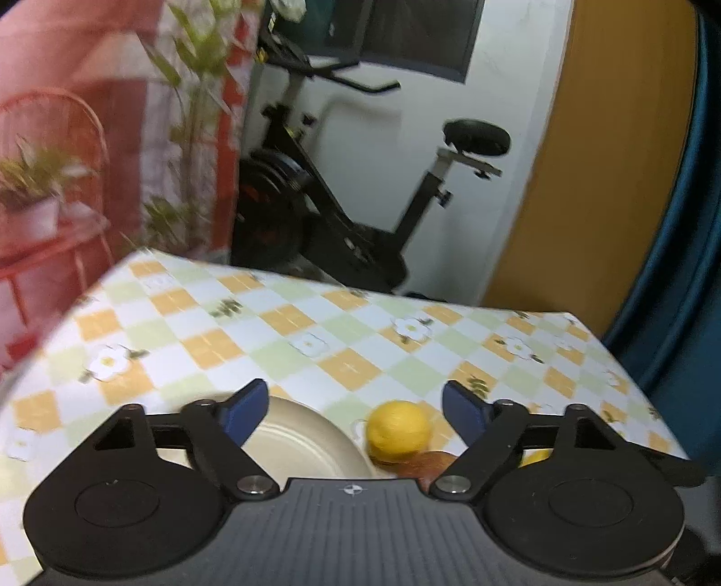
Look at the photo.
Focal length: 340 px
**What's the distance to the surface at (307, 20) from the camera position? (in centimeters)**
118.8

**Depth to the surface at (533, 423), please. (in centimeters)**
8.4

**Work out how far the surface at (489, 376) is from the camera's viewpoint. (in centimeters)**
41.0

**Distance from camera to the surface at (243, 65) minus distance to the surface at (555, 211): what is it? (in centimeters)**
24.8

